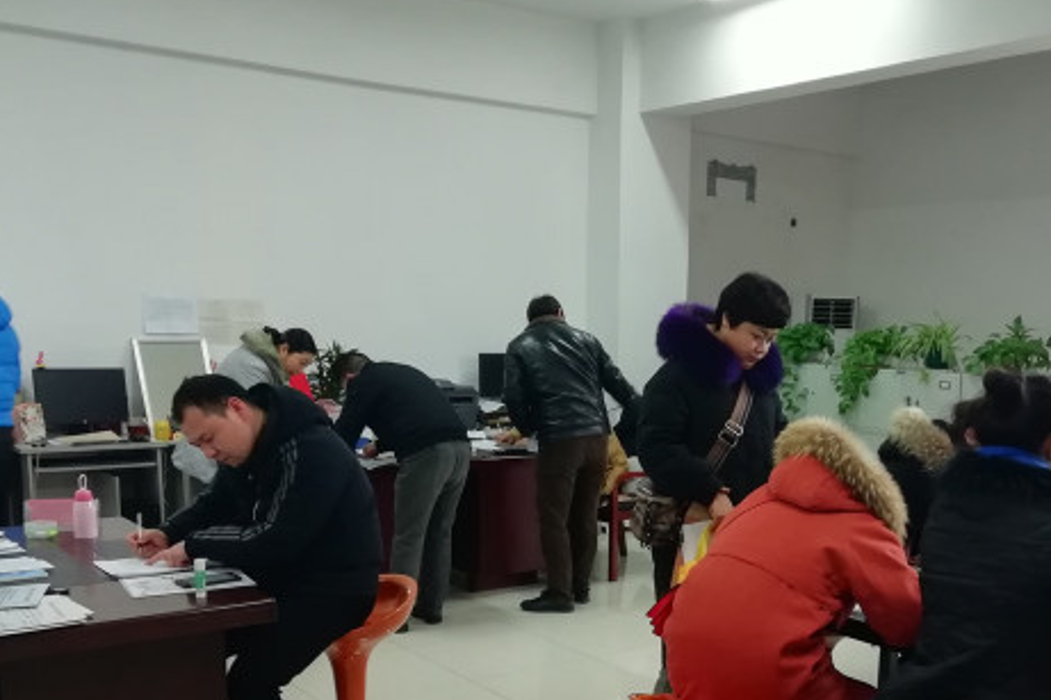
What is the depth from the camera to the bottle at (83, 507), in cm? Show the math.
Edge pixels: (84, 474), (84, 541)
Physical size across the line of sight ≈ 21.0 cm
Size in pixels = 541 − 474 = 67 px
Focal length ≈ 1200 px
Distance from the camera = focal length × physical size ÷ size in pixels = 1200 × 21.0 ÷ 67 = 376.1 cm
